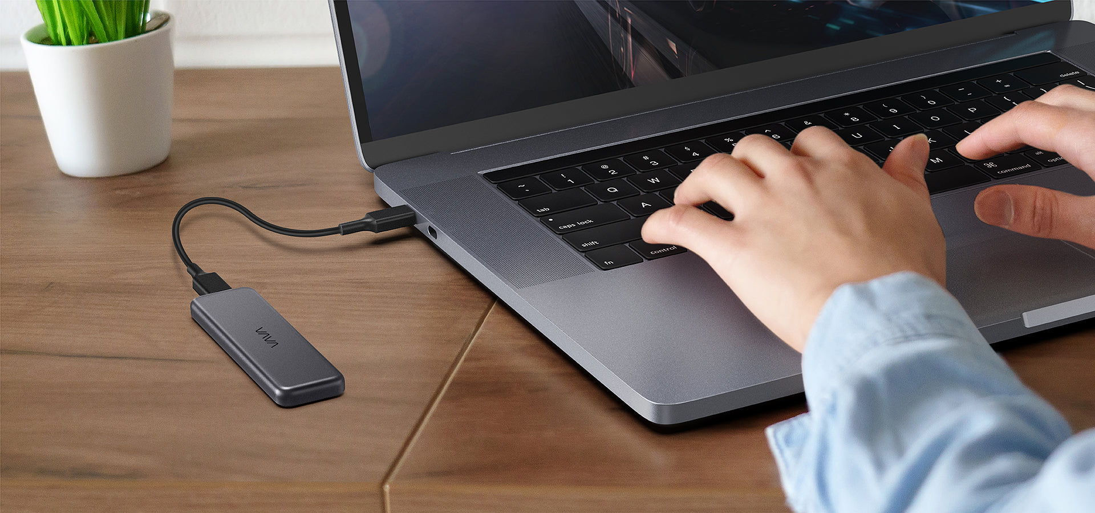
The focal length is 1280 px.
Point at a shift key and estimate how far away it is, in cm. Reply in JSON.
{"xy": [605, 234], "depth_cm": 46.3}
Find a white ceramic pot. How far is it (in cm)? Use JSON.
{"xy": [104, 100], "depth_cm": 55.0}
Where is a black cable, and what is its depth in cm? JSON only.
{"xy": [342, 229], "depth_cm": 50.2}
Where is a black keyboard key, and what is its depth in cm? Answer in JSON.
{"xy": [585, 218], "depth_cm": 47.4}
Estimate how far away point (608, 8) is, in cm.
55.5
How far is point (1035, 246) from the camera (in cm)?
44.9
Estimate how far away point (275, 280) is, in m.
0.472
